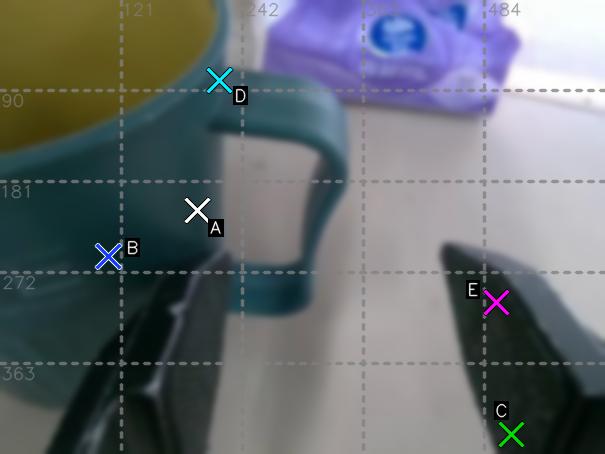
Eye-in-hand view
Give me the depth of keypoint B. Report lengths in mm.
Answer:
71
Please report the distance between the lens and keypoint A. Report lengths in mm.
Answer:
87
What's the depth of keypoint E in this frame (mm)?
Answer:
76
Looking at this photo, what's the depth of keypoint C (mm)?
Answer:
72
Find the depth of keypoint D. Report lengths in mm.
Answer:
76
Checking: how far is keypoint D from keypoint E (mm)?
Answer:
62
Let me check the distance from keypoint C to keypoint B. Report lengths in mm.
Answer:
72
